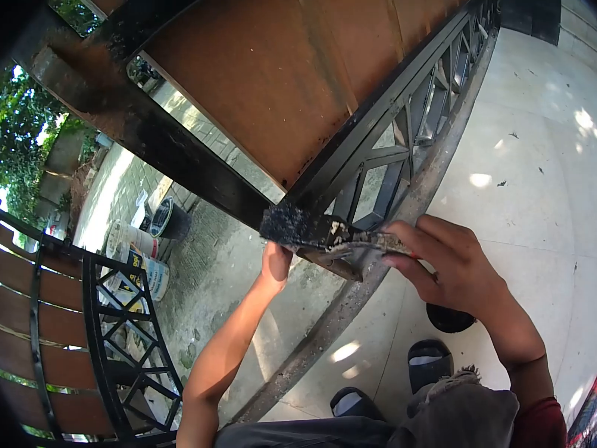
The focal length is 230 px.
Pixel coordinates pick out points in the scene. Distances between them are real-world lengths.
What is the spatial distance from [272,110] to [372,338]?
1.856 ft

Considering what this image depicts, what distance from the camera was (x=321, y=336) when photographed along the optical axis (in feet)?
2.131

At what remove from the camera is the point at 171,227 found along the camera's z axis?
4.090 feet

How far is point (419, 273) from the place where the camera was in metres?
0.179

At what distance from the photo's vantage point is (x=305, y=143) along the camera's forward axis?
0.268m

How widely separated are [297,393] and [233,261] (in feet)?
2.025

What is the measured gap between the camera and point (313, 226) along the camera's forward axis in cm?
21.9

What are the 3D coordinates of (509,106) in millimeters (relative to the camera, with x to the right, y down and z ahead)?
(845, -495, 537)

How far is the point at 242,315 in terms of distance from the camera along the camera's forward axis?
0.334 m

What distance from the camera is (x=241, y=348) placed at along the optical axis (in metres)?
0.328

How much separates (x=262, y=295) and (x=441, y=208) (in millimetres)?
525

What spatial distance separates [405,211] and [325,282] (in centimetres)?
33.6

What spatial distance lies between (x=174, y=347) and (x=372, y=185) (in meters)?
1.263

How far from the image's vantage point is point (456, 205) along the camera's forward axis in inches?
21.13

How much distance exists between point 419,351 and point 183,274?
1218 millimetres

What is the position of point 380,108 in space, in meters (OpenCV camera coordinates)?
(0.119, -0.174, 0.297)

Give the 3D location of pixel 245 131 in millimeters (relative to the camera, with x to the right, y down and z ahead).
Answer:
(-51, -88, 203)

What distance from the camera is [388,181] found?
510mm
